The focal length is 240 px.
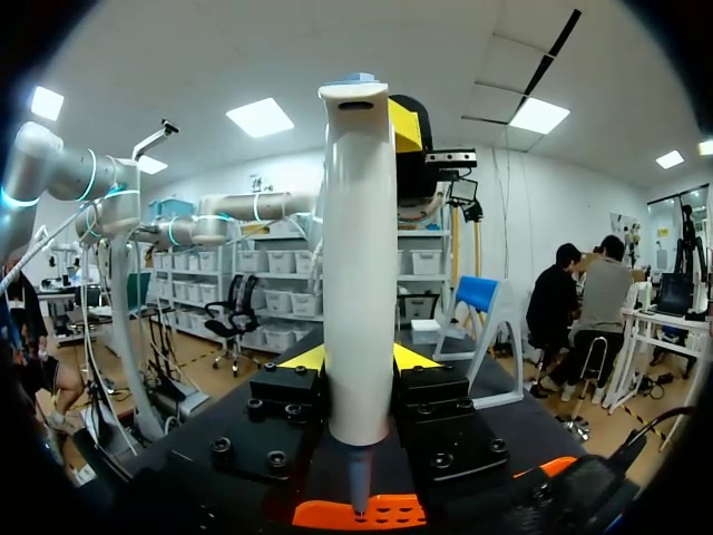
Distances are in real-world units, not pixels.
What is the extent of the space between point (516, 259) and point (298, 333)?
270.6cm

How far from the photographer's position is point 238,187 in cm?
305.7

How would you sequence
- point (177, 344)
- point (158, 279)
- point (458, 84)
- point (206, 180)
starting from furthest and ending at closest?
point (206, 180), point (158, 279), point (177, 344), point (458, 84)

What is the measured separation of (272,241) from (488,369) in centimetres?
278.1

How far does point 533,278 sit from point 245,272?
11.380 ft

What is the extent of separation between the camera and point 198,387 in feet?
4.74

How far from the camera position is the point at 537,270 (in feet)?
7.91

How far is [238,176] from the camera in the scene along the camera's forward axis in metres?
3.07

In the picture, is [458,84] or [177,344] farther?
[177,344]

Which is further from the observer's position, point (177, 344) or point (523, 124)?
point (177, 344)

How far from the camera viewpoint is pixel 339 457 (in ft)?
0.88

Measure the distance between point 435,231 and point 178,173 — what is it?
14.049ft

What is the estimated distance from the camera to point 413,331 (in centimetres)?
84.1

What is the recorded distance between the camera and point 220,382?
1.61 meters

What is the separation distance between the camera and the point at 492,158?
2526mm

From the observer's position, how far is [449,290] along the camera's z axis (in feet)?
6.75

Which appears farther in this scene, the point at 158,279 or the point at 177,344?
the point at 158,279

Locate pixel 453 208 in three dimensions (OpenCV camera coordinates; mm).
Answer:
(852, -481, 2011)

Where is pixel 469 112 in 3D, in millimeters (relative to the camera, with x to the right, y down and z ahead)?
(1135, -1562, 1910)

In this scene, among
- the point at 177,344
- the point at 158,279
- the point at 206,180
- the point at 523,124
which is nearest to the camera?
the point at 523,124

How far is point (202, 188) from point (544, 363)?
16.520 ft

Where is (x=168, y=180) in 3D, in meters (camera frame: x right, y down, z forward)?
(-3.734, -1.577, 3.219)

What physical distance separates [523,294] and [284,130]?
3.56m
